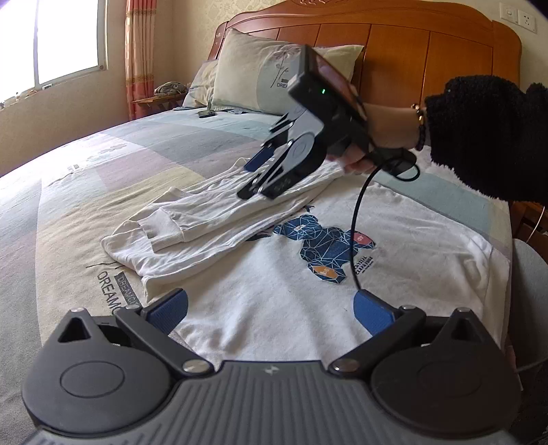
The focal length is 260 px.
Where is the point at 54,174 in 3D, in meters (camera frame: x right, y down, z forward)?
(-0.663, -0.175, 0.558)

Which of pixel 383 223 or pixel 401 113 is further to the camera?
pixel 383 223

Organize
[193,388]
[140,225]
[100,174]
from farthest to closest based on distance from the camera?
1. [100,174]
2. [140,225]
3. [193,388]

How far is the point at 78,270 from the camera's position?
0.262m

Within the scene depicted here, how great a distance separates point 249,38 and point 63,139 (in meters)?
1.809

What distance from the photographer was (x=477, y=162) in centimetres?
20.8

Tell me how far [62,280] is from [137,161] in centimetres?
41.4

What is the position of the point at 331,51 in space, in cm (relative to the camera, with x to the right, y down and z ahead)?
(22.3, -67.2, 76.3)

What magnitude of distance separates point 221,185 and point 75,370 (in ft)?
1.363

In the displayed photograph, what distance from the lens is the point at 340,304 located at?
23.7 cm

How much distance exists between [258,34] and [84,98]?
1.597m

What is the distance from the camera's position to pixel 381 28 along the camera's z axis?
2.350 feet

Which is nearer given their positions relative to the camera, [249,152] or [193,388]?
[193,388]

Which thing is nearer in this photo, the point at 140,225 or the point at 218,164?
the point at 140,225

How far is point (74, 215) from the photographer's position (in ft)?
1.203

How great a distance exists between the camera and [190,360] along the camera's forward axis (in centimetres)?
6.3

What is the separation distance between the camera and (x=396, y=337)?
7.0 centimetres

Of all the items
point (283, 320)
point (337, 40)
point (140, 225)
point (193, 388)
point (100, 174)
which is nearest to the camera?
point (193, 388)

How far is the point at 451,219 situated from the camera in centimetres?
37.5

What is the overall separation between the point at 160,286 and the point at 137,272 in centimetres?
4.5

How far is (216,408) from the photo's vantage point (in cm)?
4.4

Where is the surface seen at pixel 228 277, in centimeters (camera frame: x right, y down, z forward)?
(-4.6, 5.0, 26.9)

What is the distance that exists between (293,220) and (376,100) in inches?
31.11
